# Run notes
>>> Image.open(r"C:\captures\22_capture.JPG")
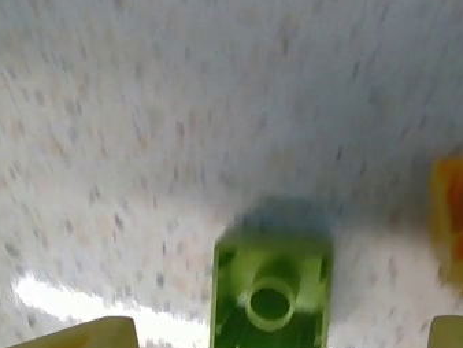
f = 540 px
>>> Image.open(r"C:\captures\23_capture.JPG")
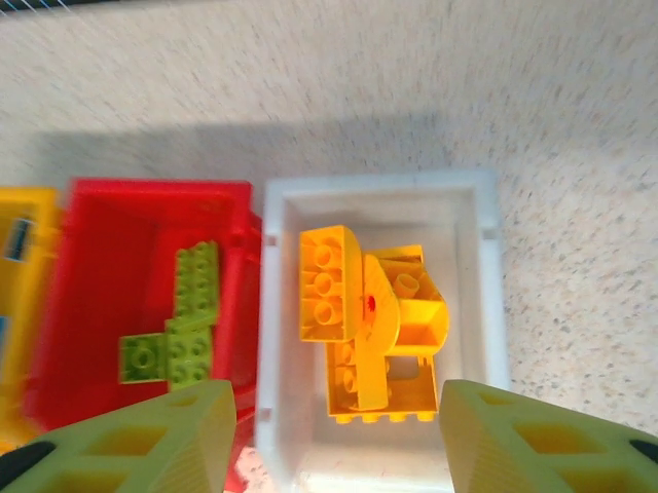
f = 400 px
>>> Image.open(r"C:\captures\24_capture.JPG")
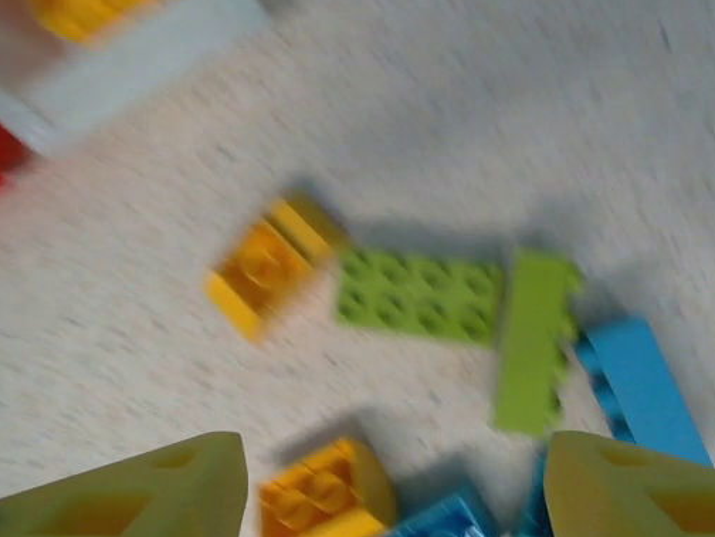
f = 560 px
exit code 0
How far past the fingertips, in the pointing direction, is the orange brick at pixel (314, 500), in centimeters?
8 cm
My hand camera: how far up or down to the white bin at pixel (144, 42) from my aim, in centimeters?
up 5 cm
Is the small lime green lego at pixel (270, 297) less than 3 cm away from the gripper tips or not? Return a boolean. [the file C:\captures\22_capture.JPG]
false
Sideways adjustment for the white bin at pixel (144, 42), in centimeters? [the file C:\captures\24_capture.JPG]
left 10 cm
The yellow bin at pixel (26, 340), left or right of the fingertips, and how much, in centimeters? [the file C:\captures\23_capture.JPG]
left 18 cm
